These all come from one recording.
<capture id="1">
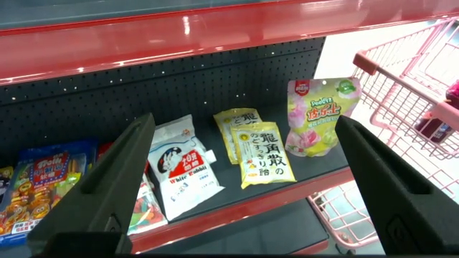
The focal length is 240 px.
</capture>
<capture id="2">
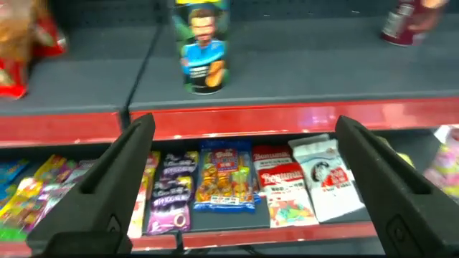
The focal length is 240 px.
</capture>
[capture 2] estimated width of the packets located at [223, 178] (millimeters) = 162
